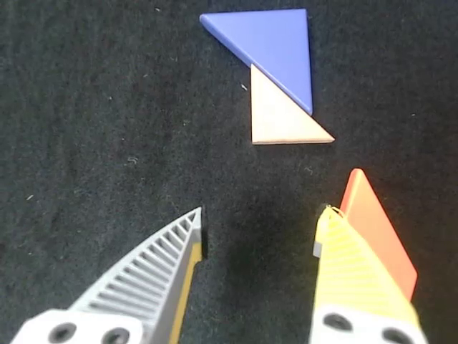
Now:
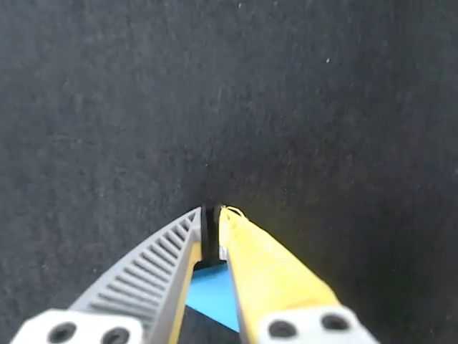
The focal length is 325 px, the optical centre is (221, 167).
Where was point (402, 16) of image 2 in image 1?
out of view
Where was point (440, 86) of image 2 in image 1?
out of view
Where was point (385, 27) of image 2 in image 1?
out of view
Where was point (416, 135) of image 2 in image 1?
out of view
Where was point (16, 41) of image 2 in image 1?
out of view
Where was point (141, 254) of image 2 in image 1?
on the gripper
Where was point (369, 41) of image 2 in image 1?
out of view
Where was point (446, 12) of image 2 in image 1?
out of view
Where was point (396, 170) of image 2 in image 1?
out of view
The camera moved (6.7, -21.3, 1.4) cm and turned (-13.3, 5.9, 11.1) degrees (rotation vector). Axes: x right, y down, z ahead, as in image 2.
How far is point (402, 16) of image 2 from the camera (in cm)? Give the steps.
Match in image 1: out of view, so can't triangulate
Estimated depth ≈ 10.9 cm
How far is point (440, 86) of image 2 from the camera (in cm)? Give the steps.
Match in image 1: out of view, so can't triangulate
Estimated depth ≈ 11.1 cm
